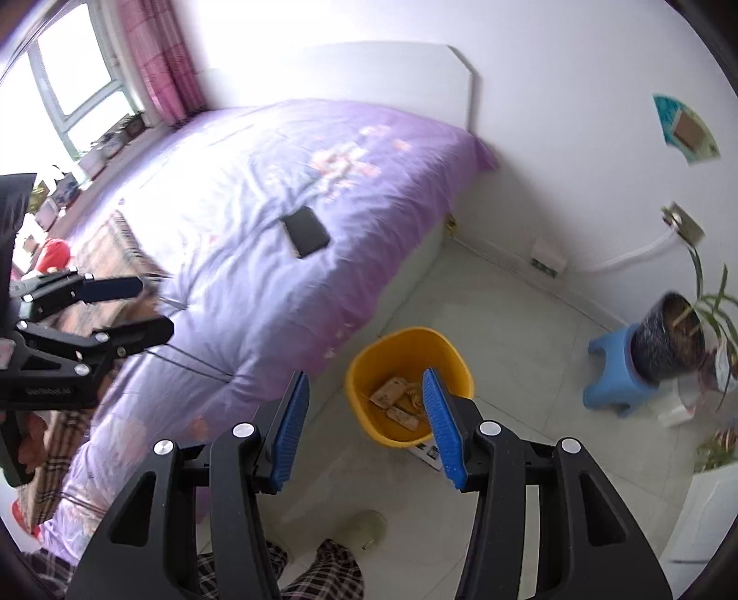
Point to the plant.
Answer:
(678, 342)

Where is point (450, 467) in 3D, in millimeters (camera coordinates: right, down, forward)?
(26, 52, 76)

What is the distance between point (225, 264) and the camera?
0.565 metres

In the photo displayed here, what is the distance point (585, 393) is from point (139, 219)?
70.58 inches

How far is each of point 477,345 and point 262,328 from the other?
0.716 meters

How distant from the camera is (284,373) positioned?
1.547ft

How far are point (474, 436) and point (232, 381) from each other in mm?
465

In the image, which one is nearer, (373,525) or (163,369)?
(163,369)

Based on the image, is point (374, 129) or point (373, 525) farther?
point (374, 129)

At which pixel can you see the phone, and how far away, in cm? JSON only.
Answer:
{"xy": [306, 232], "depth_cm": 57.5}

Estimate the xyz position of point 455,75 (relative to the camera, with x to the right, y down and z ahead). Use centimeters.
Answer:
(25.0, -65.9, 59.1)

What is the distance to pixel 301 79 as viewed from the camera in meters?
0.898

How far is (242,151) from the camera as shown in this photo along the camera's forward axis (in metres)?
0.890

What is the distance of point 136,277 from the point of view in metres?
0.166

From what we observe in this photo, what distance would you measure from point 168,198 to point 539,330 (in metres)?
1.492

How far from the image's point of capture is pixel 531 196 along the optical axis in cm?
75.7

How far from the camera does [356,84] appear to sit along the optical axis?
80.5 centimetres

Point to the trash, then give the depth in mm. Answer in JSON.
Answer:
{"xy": [402, 417], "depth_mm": 668}

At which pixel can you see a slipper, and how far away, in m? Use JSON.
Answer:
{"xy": [367, 526], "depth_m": 0.610}

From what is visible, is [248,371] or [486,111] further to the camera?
[486,111]

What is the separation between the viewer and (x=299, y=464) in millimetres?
762
